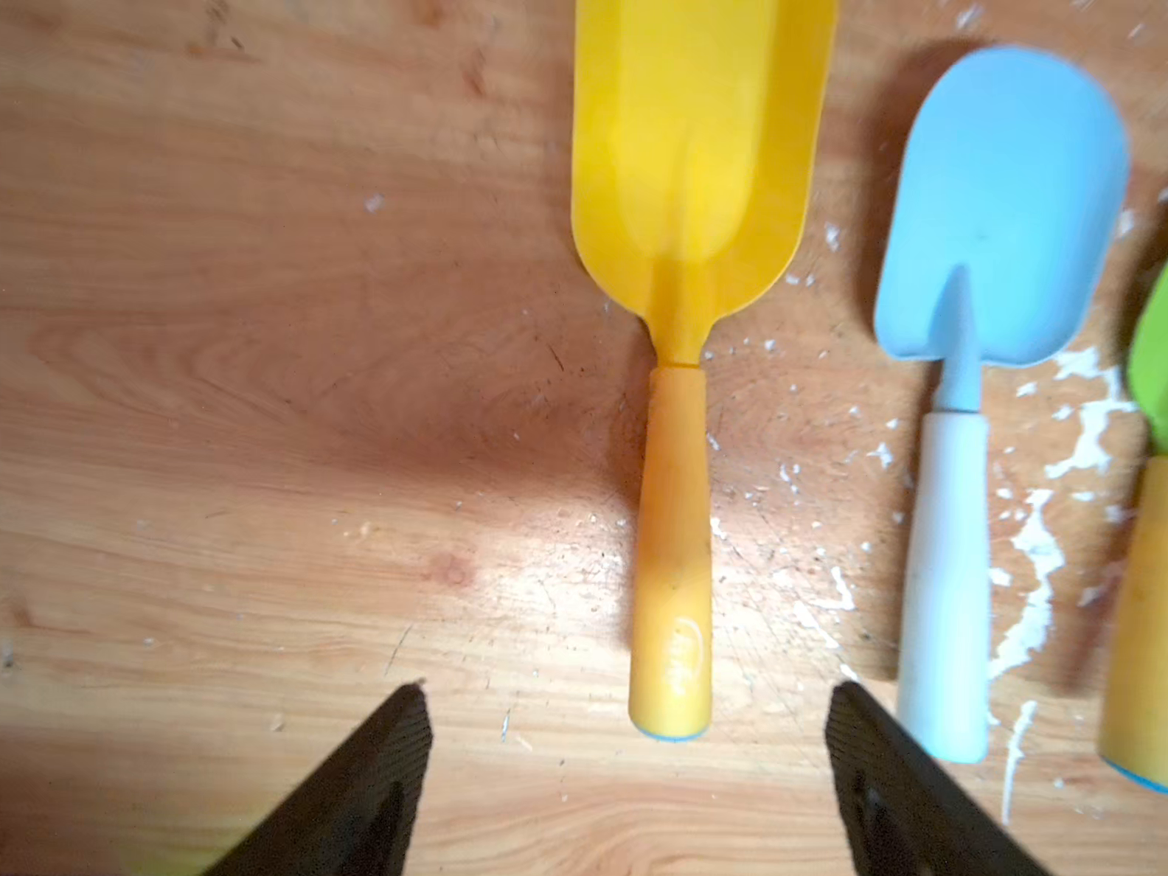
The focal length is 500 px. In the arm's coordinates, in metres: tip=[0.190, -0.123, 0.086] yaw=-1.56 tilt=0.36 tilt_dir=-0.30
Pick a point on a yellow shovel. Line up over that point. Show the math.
Yellow shovel: pixel (679, 193)
Going straight down, the gripper lands at: (598, 558)
Gap right in the image ≈ 0.025 m
Gap up in the image ≈ 0.109 m
Image right, in the arm's axes = (cos(yaw), sin(yaw)) = (cos(-1.56), sin(-1.56)) = (0.011, -1.000)
Image up, in the arm's axes = (-sin(yaw), cos(yaw)) = (1.000, 0.011)
Move = gap right · image right + gap up · image up = 0.025 · (0.011, -1.000) + 0.109 · (1.000, 0.011) = (0.109, -0.024) m
Target = tip + move = (0.190, -0.123) + (0.109, -0.024) = (0.299, -0.147) m
Distance to move = √(0.109² + (-0.024)²) = 0.112 m
Lined up before moving (within 0.02 m)? 0.112 ≥ 0.02, so no
